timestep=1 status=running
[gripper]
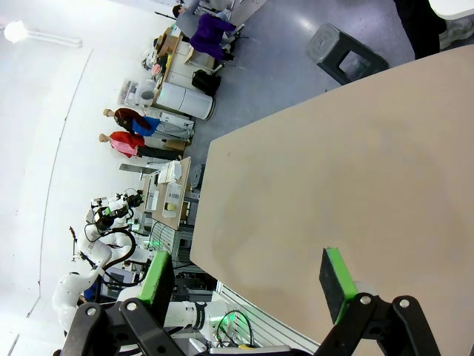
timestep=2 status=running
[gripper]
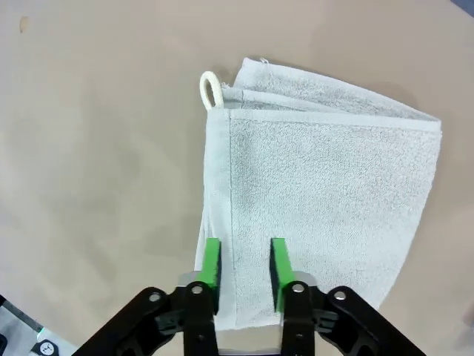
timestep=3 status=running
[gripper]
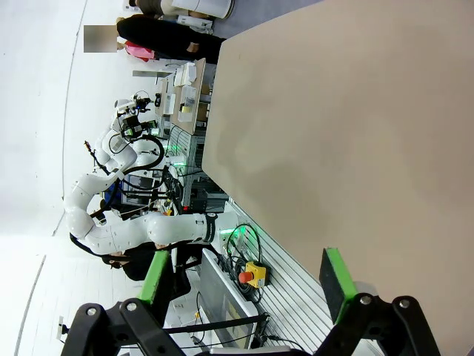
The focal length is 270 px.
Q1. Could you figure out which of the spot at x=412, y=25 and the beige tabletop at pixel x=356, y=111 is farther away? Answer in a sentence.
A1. The more distant is the beige tabletop at pixel x=356, y=111.

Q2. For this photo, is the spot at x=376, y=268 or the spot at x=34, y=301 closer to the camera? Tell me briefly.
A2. The spot at x=376, y=268.

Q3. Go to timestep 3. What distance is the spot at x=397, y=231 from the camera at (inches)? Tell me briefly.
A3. Roughly 14.0 inches.

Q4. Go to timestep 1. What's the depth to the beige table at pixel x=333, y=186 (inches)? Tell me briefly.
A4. About 22.6 inches from the camera.

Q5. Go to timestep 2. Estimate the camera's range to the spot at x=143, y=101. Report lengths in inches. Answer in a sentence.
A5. It's 7.8 inches away.

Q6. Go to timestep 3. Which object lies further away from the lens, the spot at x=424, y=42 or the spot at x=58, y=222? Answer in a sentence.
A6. The spot at x=58, y=222 is the farther one.

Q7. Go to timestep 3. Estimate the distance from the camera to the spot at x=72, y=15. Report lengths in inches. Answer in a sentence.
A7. I'd say 151.4 inches.

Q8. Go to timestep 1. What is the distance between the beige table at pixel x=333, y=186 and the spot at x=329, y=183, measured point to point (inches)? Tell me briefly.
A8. ~0.5 inches

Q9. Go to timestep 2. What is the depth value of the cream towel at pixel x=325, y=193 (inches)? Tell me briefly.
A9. Maybe 7.4 inches.

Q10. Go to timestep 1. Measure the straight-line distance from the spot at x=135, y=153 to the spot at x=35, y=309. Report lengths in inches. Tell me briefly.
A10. 139.1 inches

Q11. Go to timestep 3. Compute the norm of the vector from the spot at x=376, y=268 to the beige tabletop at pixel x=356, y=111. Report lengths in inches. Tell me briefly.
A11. Estimated: 10.8 inches.

